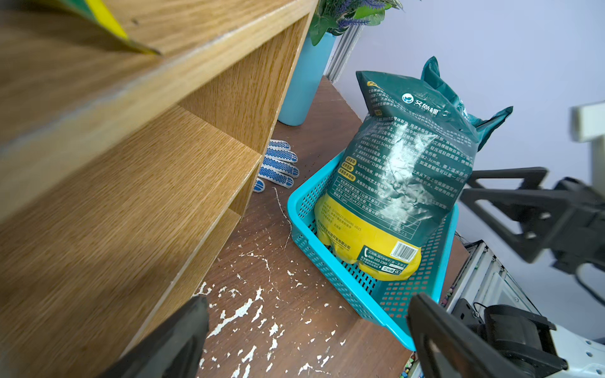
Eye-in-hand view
distance camera to the oak shelf at (131, 197) (m): 0.171
distance camera to the spot at (60, 274) (m): 0.133
distance camera to the spot at (225, 206) (m): 0.200
distance camera to the spot at (122, 352) (m): 0.127
distance camera to the spot at (82, 204) (m): 0.156
